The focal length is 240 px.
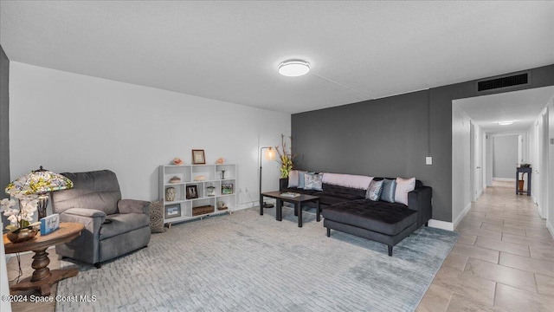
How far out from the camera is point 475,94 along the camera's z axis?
372 centimetres

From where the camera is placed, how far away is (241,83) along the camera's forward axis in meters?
3.96

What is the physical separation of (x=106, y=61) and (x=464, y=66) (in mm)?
4734

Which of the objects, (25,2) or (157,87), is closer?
(25,2)

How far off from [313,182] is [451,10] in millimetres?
4046

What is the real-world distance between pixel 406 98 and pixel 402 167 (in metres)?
1.36

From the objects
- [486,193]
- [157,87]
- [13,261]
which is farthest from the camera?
[486,193]

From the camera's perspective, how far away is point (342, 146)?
5719 millimetres

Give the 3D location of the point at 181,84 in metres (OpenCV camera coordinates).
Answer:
(-1.64, -1.23, 4.04)

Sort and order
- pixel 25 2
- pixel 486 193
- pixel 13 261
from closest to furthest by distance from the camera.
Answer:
1. pixel 25 2
2. pixel 13 261
3. pixel 486 193

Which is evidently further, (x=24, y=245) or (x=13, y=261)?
(x=13, y=261)

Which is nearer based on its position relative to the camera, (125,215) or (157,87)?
(125,215)

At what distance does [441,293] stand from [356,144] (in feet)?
11.8

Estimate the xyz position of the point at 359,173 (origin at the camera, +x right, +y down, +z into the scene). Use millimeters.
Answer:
(1893, 406, 5387)

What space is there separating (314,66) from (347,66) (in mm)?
443

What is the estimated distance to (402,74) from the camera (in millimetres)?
3525

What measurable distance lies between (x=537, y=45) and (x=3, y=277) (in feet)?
17.0

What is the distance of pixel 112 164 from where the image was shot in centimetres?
382

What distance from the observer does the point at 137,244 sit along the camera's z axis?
3082mm

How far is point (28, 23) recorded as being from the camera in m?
2.19

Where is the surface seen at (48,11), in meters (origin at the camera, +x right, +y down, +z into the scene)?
(-1.95, -1.23, 2.01)

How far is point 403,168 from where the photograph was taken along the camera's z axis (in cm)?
463

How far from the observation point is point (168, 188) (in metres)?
4.34
